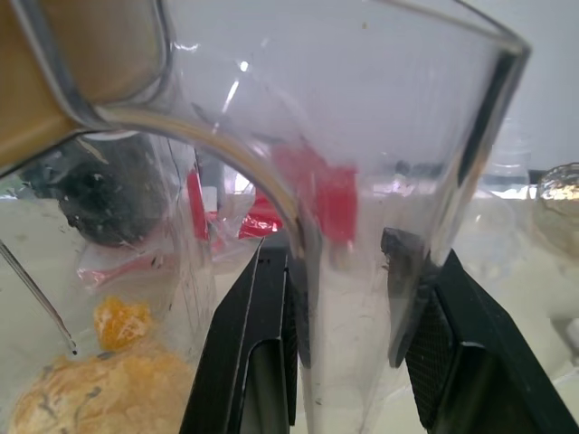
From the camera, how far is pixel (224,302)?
2.6 in
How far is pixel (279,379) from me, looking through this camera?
2.5 in
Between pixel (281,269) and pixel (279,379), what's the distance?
0.8 in
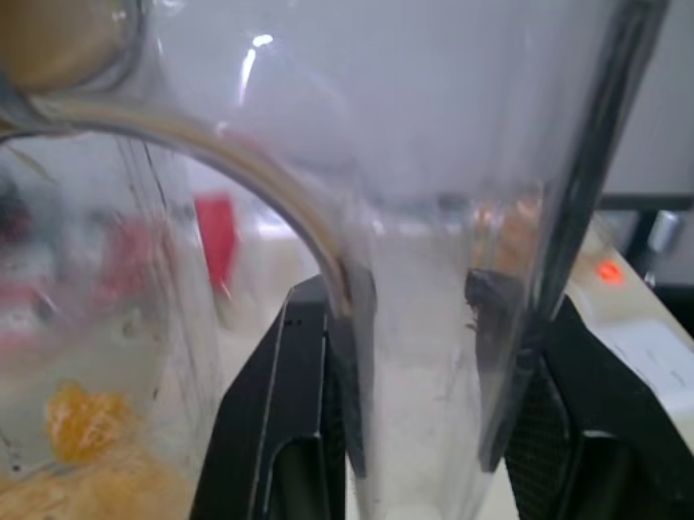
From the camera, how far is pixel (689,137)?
33.0 in
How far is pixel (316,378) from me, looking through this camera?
2.5 in
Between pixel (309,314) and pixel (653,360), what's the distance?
18.5 in
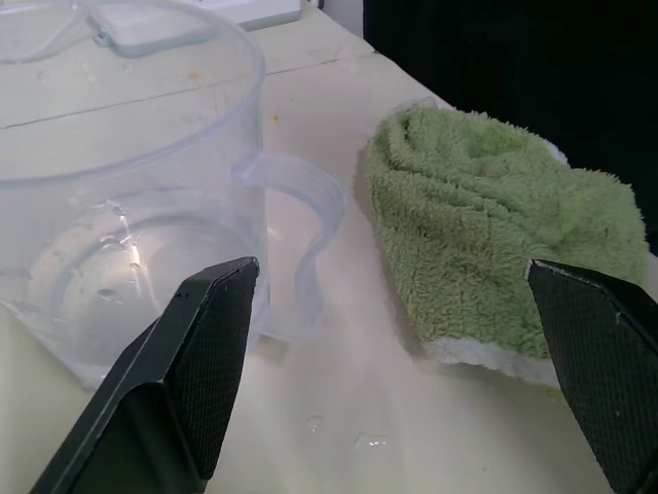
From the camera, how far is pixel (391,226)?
7.6 in
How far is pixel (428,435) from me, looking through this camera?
5.7 in
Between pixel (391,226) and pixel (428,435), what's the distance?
3.6 in
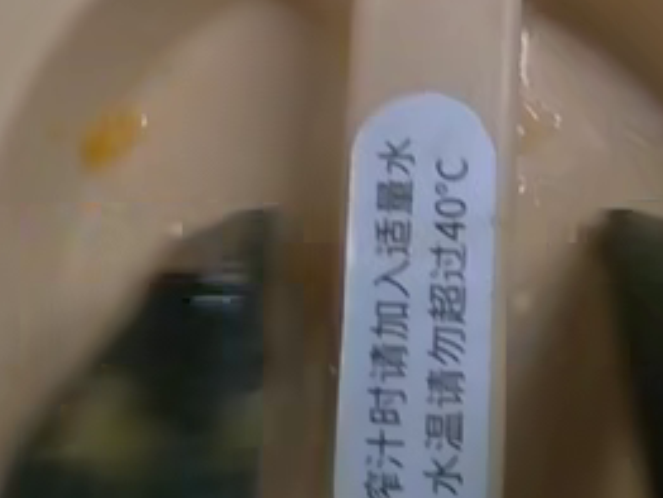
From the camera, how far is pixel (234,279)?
3.6 in
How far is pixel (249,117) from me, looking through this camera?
4.3 in
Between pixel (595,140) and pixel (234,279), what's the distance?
1.6 in
